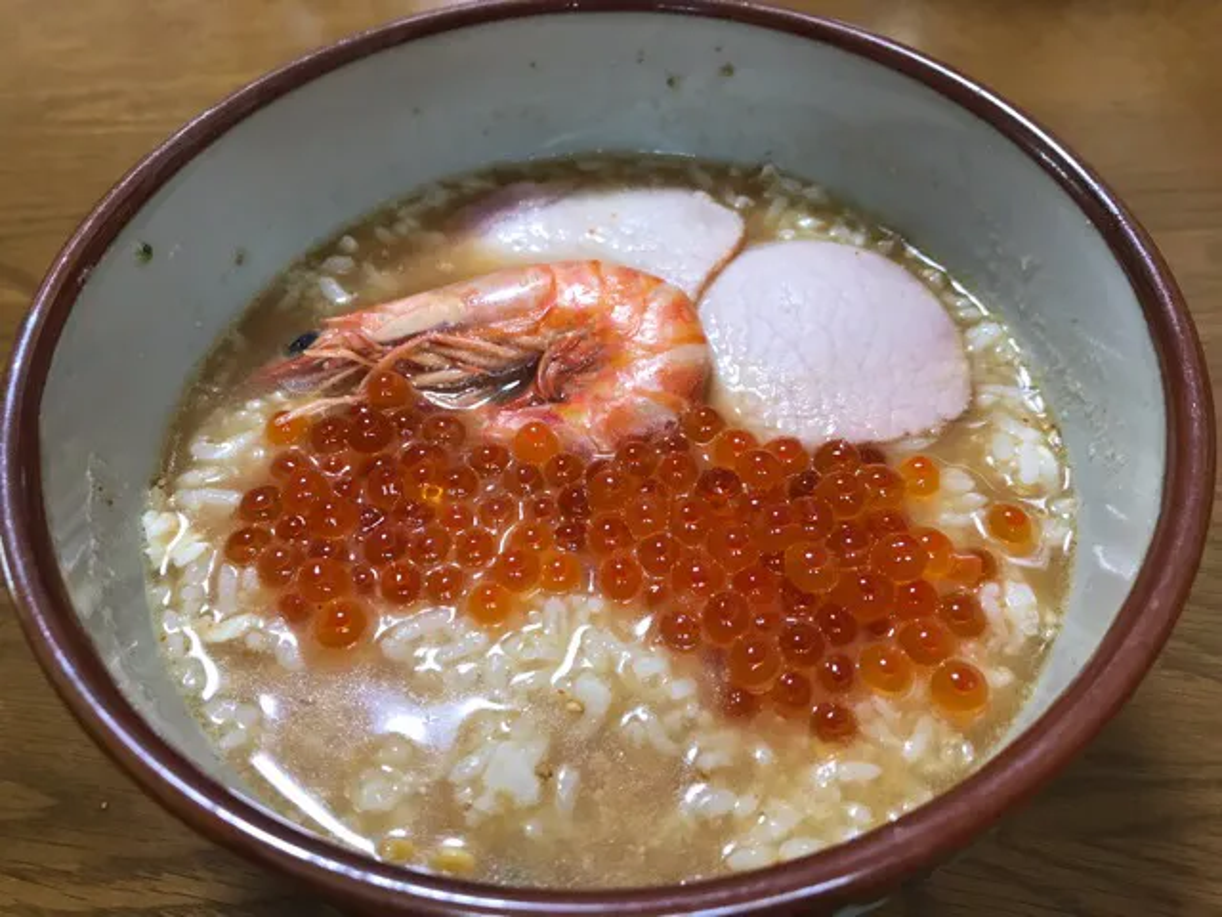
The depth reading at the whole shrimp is 30.6 centimetres.
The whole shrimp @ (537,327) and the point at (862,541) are 7.2 centimetres apart.
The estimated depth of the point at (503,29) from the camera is 31.3 centimetres.
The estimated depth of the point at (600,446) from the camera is 29.1 centimetres.
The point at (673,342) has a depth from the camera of 30.1 centimetres.
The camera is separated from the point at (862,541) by 27.5 centimetres.
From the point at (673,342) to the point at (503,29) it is 6.6 centimetres.
